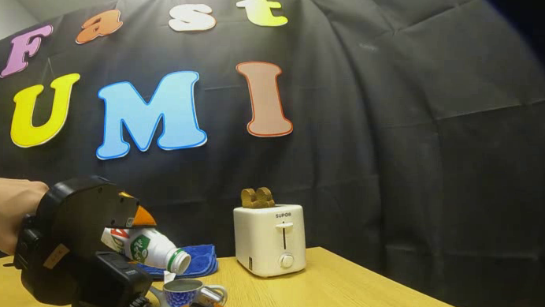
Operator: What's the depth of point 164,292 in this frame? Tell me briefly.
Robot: Approximately 25.7 cm.
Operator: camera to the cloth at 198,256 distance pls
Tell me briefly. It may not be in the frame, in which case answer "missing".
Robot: Close to 52.8 cm.
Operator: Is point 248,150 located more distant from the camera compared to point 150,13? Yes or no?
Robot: no
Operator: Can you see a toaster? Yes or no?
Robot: yes
